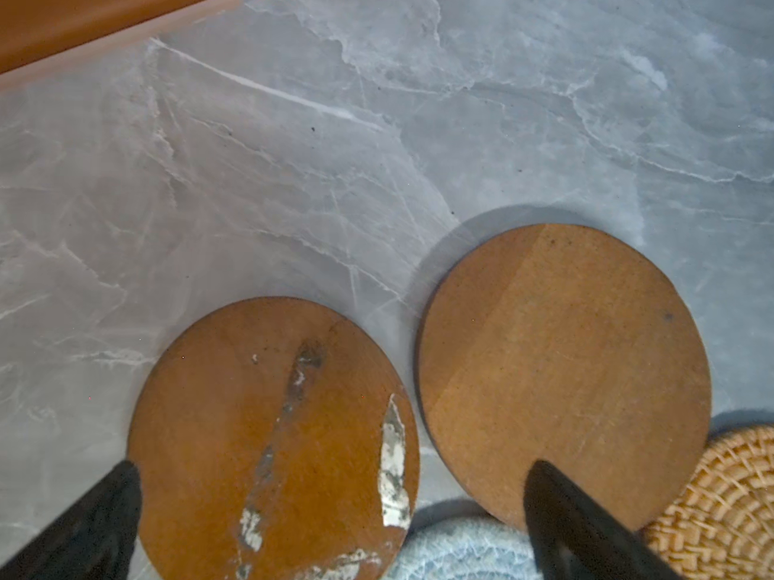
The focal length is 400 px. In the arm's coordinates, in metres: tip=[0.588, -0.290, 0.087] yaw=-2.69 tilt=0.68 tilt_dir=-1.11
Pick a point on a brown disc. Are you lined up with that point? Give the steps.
Brown disc: pixel (274, 439)
Spot straight below the gripper: (332, 438)
Gap right in the image ≈ -0.021 m
Gap up in the image ≈ -0.001 m
Image right, in the arm's axes = (cos(yaw), sin(yaw)) = (cos(-2.69), sin(-2.69)) = (-0.900, -0.436)
Image up, in the arm's axes = (-sin(yaw), cos(yaw)) = (0.436, -0.900)
Move = gap right × image right + gap up × image up = -0.021 × (-0.900, -0.436) + (-0.001) × (0.436, -0.900) = (0.018, 0.010) m
New position = tip + move = (0.588, -0.290) + (0.018, 0.010) = (0.606, -0.280) m
Distance to move = √(0.018² + 0.010²) = 0.021 m
Lined up (within 0.02 m)? 0.021 ≥ 0.02, so no
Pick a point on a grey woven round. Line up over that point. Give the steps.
Grey woven round: pixel (464, 570)
Spot straight below the gripper: (332, 438)
Gap right in the image ≈ 0.048 m
Gap up in the image ≈ -0.045 m
Image right, in the arm's axes = (cos(yaw), sin(yaw)) = (cos(-2.69), sin(-2.69)) = (-0.900, -0.436)
Image up, in the arm's axes = (-sin(yaw), cos(yaw)) = (0.436, -0.900)
Move = gap right × image right + gap up × image up = 0.048 × (-0.900, -0.436) + (-0.045) × (0.436, -0.900) = (-0.063, 0.020) m
New position = tip + move = (0.588, -0.290) + (-0.063, 0.020) = (0.525, -0.270) m
Distance to move = √((-0.063)² + 0.020²) = 0.066 m
Lined up already (within 0.02 m)? 0.066 ≥ 0.02, so no
